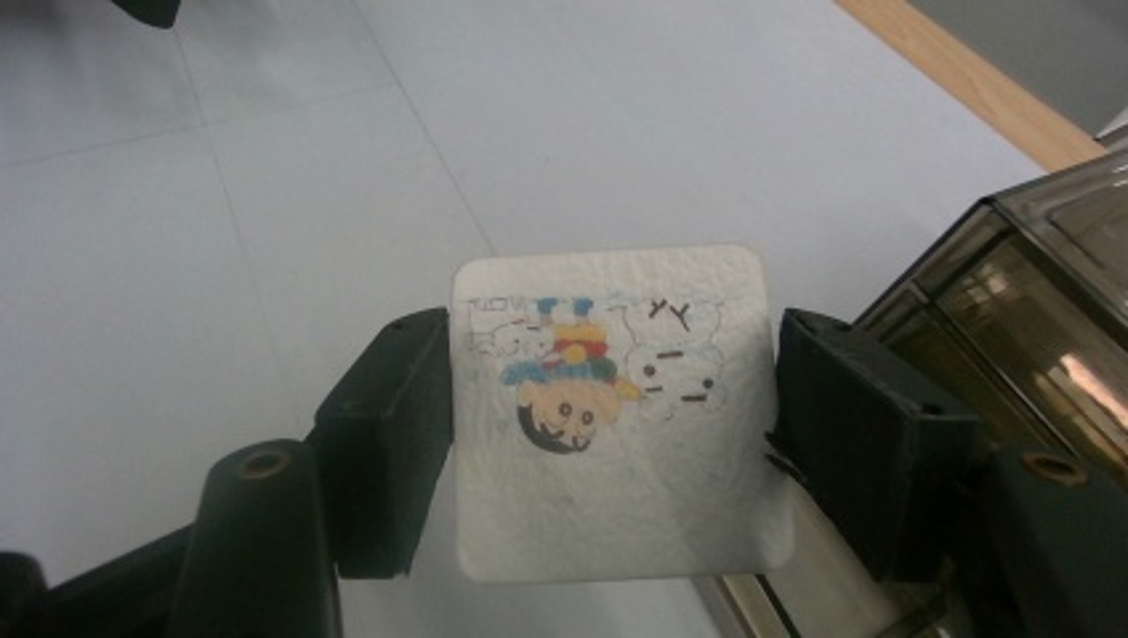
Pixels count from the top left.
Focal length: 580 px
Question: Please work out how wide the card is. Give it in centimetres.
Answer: 4.8

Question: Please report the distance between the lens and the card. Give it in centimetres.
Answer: 8.8

